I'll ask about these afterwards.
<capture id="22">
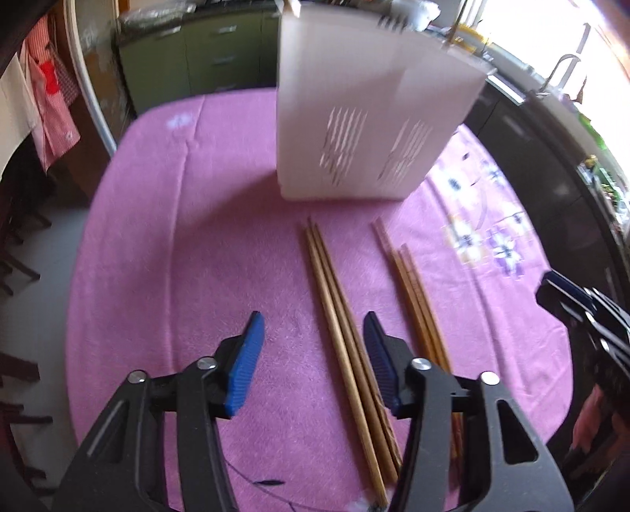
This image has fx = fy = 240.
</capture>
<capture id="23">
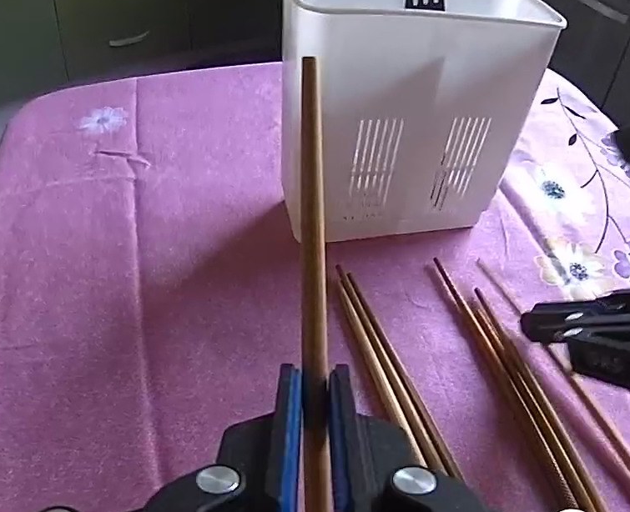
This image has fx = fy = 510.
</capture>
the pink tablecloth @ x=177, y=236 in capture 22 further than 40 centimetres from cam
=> No.
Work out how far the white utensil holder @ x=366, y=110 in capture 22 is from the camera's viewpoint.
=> 13.1 centimetres.
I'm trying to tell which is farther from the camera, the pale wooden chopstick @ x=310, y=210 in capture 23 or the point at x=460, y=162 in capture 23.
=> The point at x=460, y=162 in capture 23.
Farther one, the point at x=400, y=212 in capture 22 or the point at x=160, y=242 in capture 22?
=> The point at x=400, y=212 in capture 22.
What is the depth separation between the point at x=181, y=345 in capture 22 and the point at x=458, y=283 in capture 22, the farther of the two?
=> 5.0 centimetres.
